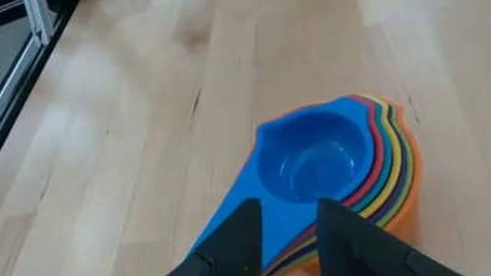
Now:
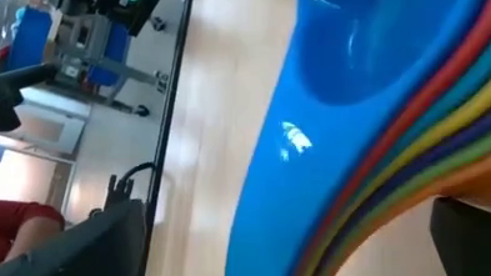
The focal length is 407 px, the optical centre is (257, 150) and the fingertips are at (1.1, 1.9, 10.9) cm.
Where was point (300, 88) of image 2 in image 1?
[261, 184]
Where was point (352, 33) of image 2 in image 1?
[284, 162]
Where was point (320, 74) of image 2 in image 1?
[268, 178]
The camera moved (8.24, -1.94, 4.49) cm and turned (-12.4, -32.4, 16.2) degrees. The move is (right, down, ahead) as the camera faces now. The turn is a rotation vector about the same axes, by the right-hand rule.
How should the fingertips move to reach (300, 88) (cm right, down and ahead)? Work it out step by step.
In image 1: (261, 184)
Lens distortion: small
Corrected for the turn = (261, 184) rotated by (12.4, 32.4, -16.2) degrees = (517, 51)
Shift in x = 517 − 300 = 217 px
Pixels from centre = 517 − 257 = 260 px
Depth = (focal length × move right − pixels from centre × move ahead) / shift = (407 × 8.24 − 260 × 4.49) / 217 = (3353.68 − 1167.4) / 217 = 2186.28 / 217 = 10.1 cm
Right of the camera = (x − centre x) × depth / focal length = (300 − 257) × 10.1 / 407 = 1.1 cm
Down from the camera = (y − centre y) × depth / focal length = (88 − 150) × 10.1 / 407 = -1.5 cm
From the fingertips = (right, down, depth) − fingertips = (1.1, -1.5, 10.1) − (1.1, 1.9, 10.9) = (0.0, -3.4, -0.8) cm
Would closing now pinch that exact spot? no
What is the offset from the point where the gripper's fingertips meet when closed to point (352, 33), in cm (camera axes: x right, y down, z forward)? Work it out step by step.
In image 1: (284, 162)
Lens distortion: small
Corrected for the turn = (284, 162) rotated by (12.4, 32.4, -16.2) degrees = (544, 14)
Shift in x = 544 − 352 = 192 px
Pixels from centre = 544 − 257 = 287 px
Depth = (focal length × move right − pixels from centre × move ahead) / shift = (407 × 8.24 − 287 × 4.49) / 192 = (3353.68 − 1288.63) / 192 = 2065.05 / 192 = 10.8 cm
Right of the camera = (x − centre x) × depth / focal length = (352 − 257) × 10.8 / 407 = 2.5 cm
Down from the camera = (y − centre y) × depth / focal length = (33 − 150) × 10.8 / 407 = -3.1 cm
From the fingertips = (right, down, depth) − fingertips = (2.5, -3.1, 10.8) − (1.1, 1.9, 10.9) = (1.4, -5.0, -0.1) cm
Would closing now pinch that exact spot? no
